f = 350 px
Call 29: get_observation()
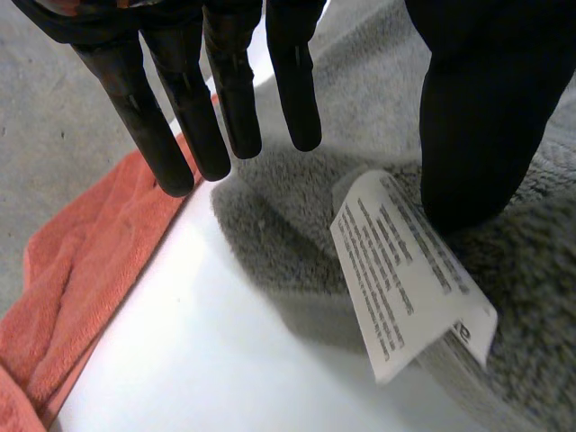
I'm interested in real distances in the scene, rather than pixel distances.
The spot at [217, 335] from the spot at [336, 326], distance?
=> 7.3 cm
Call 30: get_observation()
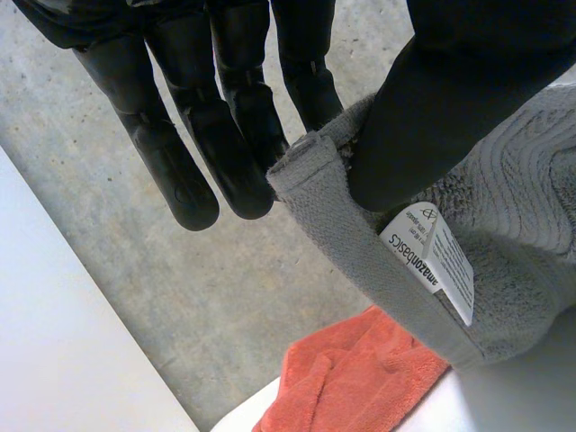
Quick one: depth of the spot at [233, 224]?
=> 64.4 cm
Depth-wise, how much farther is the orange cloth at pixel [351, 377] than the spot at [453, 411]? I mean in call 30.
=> 13.4 cm
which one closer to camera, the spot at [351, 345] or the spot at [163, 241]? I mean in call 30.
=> the spot at [351, 345]
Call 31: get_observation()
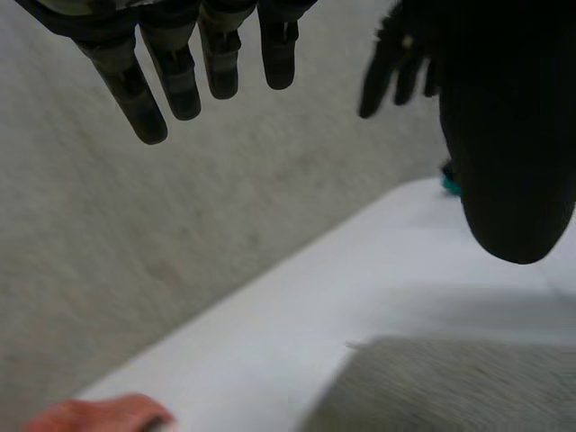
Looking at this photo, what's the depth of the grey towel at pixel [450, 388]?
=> 25.0 cm
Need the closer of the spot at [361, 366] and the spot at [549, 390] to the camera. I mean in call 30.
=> the spot at [549, 390]
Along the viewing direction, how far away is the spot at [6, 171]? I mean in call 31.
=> 52.0 cm
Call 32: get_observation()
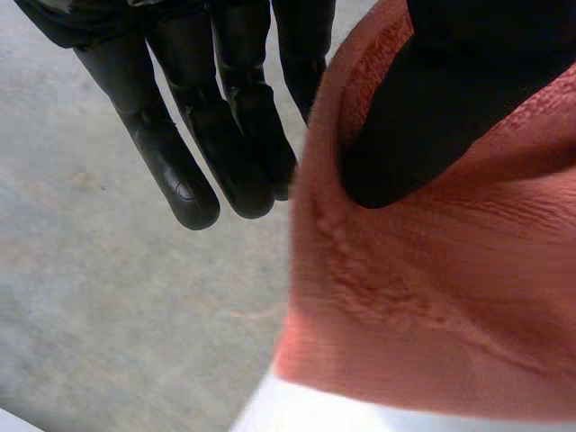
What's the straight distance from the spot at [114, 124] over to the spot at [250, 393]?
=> 47.7 cm
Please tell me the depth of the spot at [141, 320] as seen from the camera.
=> 53.7 cm
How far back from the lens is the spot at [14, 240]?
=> 50.5 cm
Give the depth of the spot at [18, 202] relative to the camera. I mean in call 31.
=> 52.5 cm
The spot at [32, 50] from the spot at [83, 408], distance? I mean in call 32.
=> 53.7 cm
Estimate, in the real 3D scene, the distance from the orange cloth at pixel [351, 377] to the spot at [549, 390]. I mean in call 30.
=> 21.7 cm
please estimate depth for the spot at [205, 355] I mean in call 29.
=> 18.8 cm
